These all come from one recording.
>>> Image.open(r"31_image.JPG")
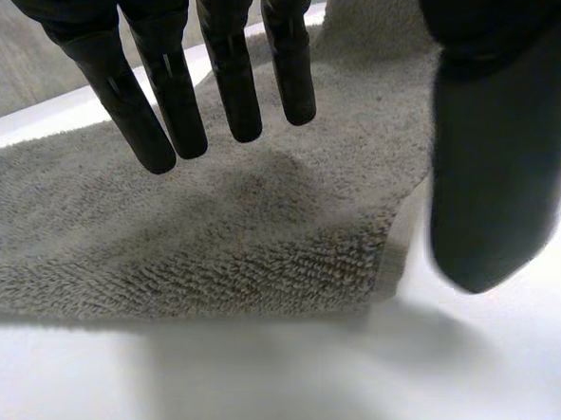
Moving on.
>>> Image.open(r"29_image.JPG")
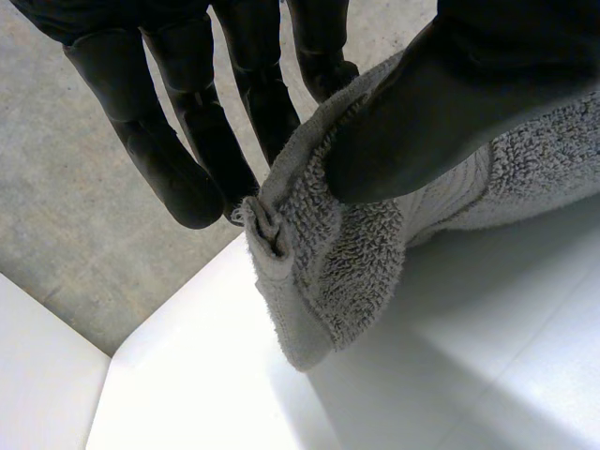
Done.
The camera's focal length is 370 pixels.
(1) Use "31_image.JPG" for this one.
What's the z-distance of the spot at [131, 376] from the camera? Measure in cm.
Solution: 12
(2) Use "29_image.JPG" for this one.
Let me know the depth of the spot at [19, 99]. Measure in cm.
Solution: 53
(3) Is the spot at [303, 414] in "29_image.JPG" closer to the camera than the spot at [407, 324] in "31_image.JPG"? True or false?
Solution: False
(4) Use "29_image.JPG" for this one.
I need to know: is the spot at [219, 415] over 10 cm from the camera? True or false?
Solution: True
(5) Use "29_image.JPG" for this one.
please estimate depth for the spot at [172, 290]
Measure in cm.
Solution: 64
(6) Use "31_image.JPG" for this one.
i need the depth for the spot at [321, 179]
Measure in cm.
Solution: 18
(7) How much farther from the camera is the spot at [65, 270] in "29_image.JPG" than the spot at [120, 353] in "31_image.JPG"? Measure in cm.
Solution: 45
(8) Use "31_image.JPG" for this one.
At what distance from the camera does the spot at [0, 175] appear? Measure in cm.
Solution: 22
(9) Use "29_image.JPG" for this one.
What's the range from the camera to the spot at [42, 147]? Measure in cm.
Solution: 54
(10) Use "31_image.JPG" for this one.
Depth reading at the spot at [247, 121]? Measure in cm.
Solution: 17
